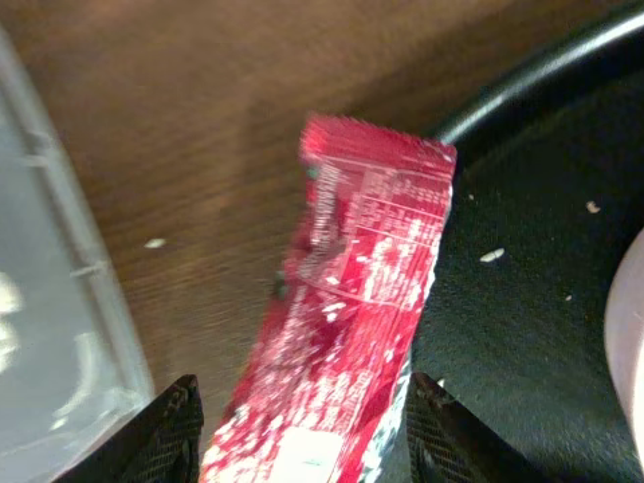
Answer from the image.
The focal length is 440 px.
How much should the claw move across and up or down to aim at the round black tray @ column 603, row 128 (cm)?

8.6 cm to the right, 4.7 cm up

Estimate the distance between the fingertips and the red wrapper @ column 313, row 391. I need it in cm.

2.6 cm

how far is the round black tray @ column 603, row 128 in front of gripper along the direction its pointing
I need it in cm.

5.6 cm

